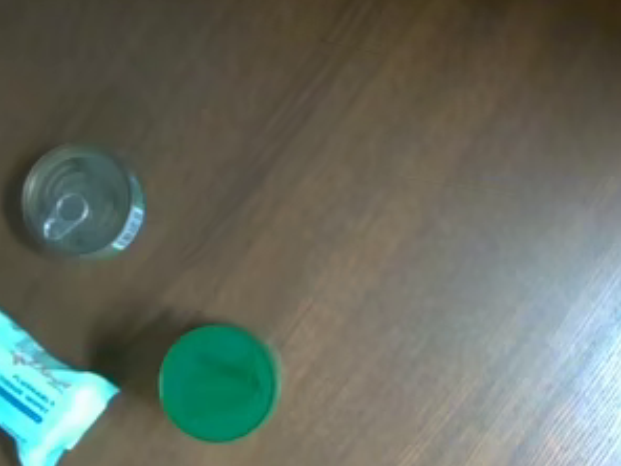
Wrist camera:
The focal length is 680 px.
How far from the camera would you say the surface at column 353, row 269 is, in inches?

18.2 in.

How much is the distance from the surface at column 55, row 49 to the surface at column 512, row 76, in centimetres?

31.9 cm.

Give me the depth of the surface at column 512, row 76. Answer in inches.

18.8 in.

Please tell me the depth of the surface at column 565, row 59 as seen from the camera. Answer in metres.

0.479 m.

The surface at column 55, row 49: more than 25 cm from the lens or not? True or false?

True.

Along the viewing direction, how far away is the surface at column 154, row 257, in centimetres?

46.4 cm.

